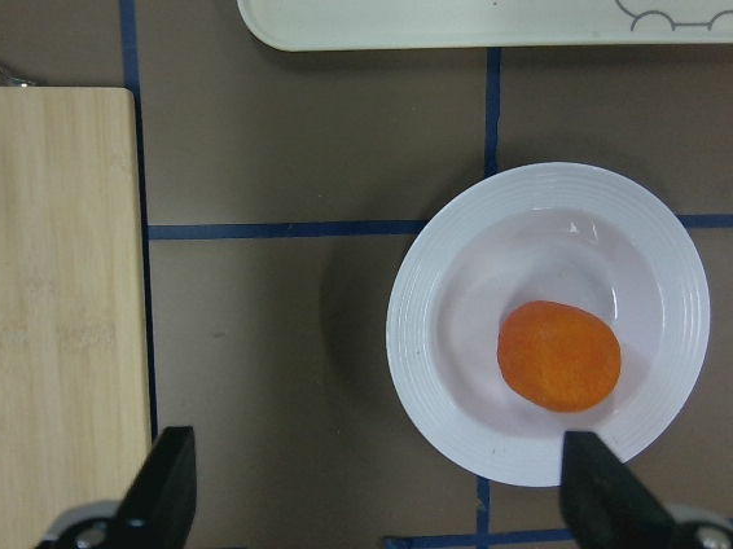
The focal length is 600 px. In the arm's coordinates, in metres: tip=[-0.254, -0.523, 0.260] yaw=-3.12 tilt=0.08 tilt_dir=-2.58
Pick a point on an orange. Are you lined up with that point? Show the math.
Orange: pixel (558, 354)
Where the gripper would land: (318, 295)
Error right in the image ~ 0.142 m
Error up in the image ~ -0.030 m
Image right, in the arm's axes = (cos(yaw), sin(yaw)) = (cos(-3.12), sin(-3.12)) = (-1.000, -0.022)
Image up, in the arm's axes = (-sin(yaw), cos(yaw)) = (0.022, -1.000)
Move = error right * image right + error up * image up = 0.142 * (-1.000, -0.022) + (-0.030) * (0.022, -1.000) = (-0.143, 0.027) m
Target = tip + move = (-0.254, -0.523) + (-0.143, 0.027) = (-0.397, -0.496) m
Length of the move = sqrt((-0.143)**2 + 0.027**2) = 0.146 m
Lined up (within 0.02 m)? 0.146 >= 0.02, so no
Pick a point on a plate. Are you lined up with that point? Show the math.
Plate: pixel (565, 232)
Where the gripper would land: (318, 295)
Error right in the image ~ 0.168 m
Error up in the image ~ 0.040 m
Image right, in the arm's axes = (cos(yaw), sin(yaw)) = (cos(-3.12), sin(-3.12)) = (-1.000, -0.022)
Image up, in the arm's axes = (-sin(yaw), cos(yaw)) = (0.022, -1.000)
Move = error right * image right + error up * image up = 0.168 * (-1.000, -0.022) + 0.040 * (0.022, -1.000) = (-0.167, -0.044) m
Target = tip + move = (-0.254, -0.523) + (-0.167, -0.044) = (-0.421, -0.567) m
Length of the move = sqrt((-0.167)**2 + (-0.044)**2) = 0.173 m
Lined up (within 0.02 m)? 0.173 >= 0.02, so no
